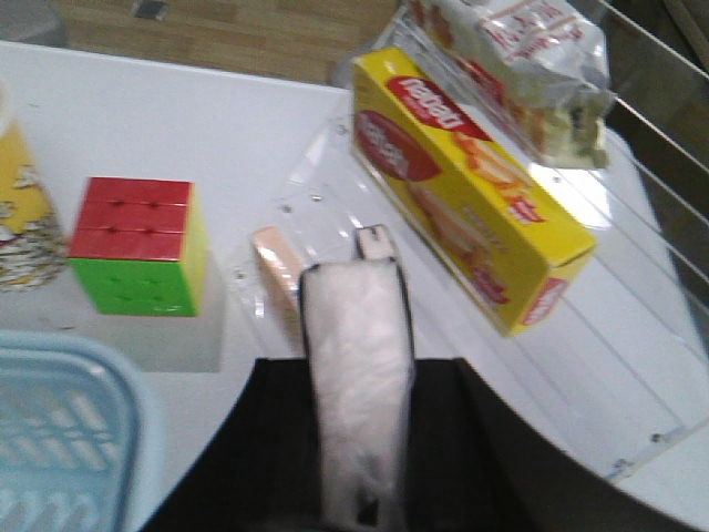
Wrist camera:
physical length of the yellow carton	20.1 cm
true distance the snack bag at (533, 55) to the yellow carton at (507, 241)	10.0 cm
